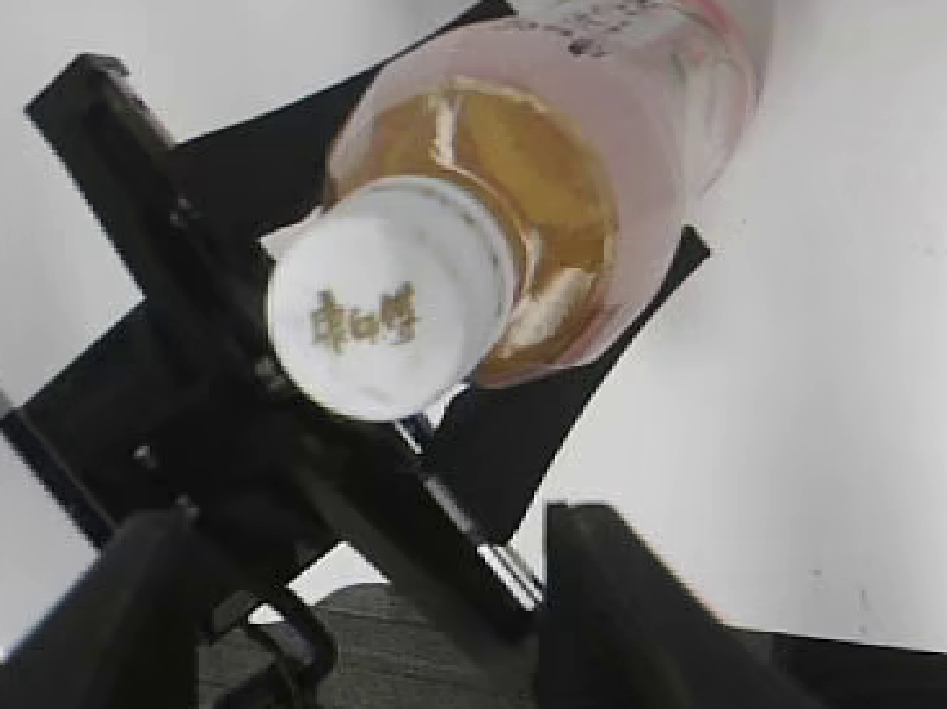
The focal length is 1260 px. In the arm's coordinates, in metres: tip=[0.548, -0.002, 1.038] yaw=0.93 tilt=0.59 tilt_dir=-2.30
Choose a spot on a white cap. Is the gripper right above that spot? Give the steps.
White cap: at (388, 305)
Going straight down, the gripper lands at: (915, 121)
Error right in the image ≈ -0.023 m
Error up in the image ≈ 0.013 m (measured parallel to the ground, though from here the point appears below the landing spot)
Image right, in the arm's axes = (cos(yaw), sin(yaw)) = (cos(0.93), sin(0.93)) = (0.598, 0.802)
Image up, in the arm's axes = (-sin(yaw), cos(yaw)) = (-0.802, 0.598)
Move = error right * image right + error up * image up = -0.023 * (0.598, 0.802) + 0.013 * (-0.802, 0.598) = (-0.024, -0.011) m
New position = tip + move = (0.548, -0.002) + (-0.024, -0.011) = (0.524, -0.013) m
Length of the move = sqrt((-0.024)^2 + (-0.011)^2) = 0.026 m
Lined up (within 0.02 m)? 0.026 >= 0.02, so no
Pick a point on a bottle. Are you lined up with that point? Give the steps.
Bottle: at (519, 166)
Going straight down, the gripper lands at: (915, 121)
Error right in the image ≈ -0.026 m
Error up in the image ≈ 0.022 m (measured parallel to the ground, though from here the point appears below the landing spot)
Image right, in the arm's axes = (cos(yaw), sin(yaw)) = (cos(0.93), sin(0.93)) = (0.598, 0.802)
Image up, in the arm's axes = (-sin(yaw), cos(yaw)) = (-0.802, 0.598)
Move = error right * image right + error up * image up = -0.026 * (0.598, 0.802) + 0.022 * (-0.802, 0.598) = (-0.033, -0.008) m
New position = tip + move = (0.548, -0.002) + (-0.033, -0.008) = (0.515, -0.010) m
Length of the move = sqrt((-0.033)^2 + (-0.008)^2) = 0.034 m
Lined up (within 0.02 m)? 0.034 >= 0.02, so no
